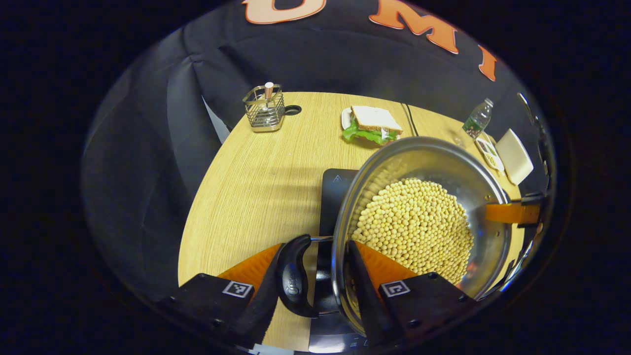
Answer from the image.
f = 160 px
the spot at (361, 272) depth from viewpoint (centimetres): 8.5
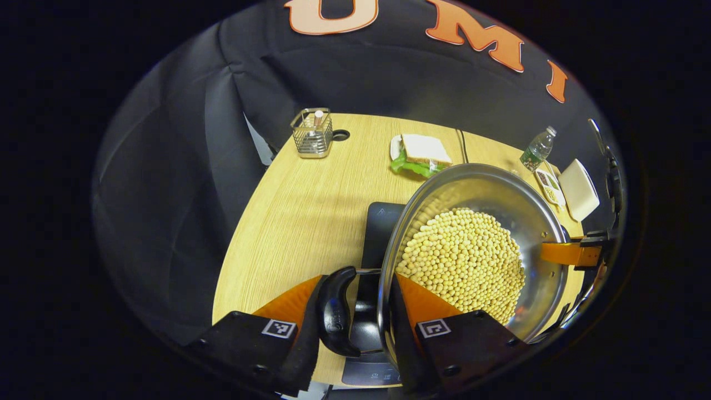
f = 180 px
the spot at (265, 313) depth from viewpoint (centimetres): 7.5
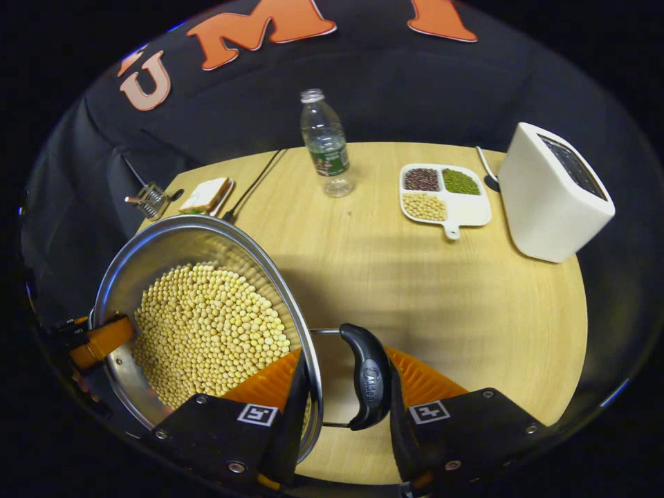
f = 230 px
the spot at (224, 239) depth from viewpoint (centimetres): 16.3
